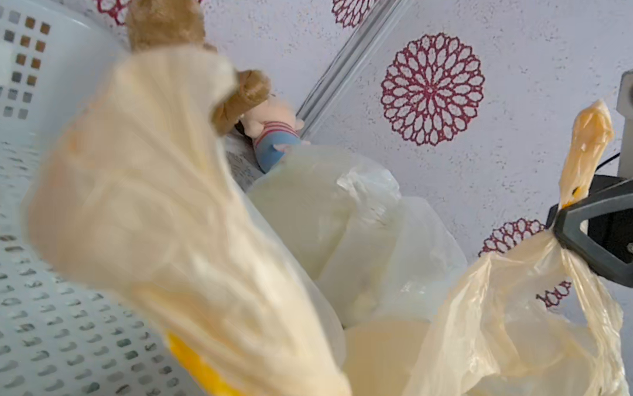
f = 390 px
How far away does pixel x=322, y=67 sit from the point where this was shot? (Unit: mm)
829 millimeters.
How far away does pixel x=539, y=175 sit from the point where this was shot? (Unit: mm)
709 millimeters.
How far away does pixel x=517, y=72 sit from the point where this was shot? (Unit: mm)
728 millimeters.
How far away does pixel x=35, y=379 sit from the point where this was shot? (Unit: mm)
219 millimeters.
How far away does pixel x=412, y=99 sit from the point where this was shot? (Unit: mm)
820 millimeters.
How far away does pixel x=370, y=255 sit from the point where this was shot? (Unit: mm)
393 millimeters.
